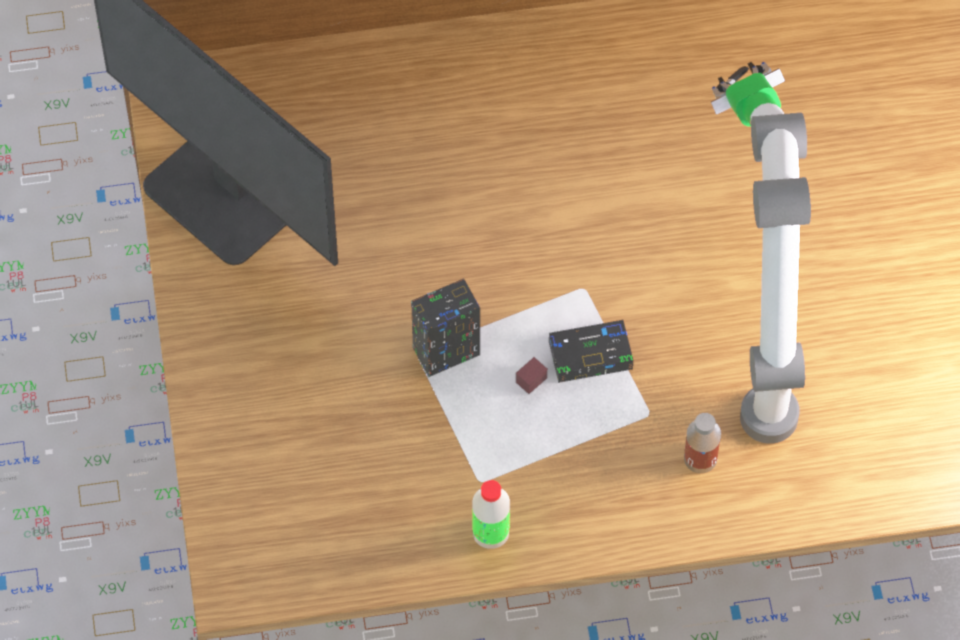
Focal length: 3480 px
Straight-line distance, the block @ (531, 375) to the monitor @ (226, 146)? 0.58 m.
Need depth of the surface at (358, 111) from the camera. 5.53 m.
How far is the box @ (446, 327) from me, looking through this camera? 5.19 m.
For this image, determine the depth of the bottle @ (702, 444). 5.15 m.
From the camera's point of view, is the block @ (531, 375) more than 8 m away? No.
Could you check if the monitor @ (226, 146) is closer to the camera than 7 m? Yes.
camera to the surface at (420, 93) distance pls 5.54 m.
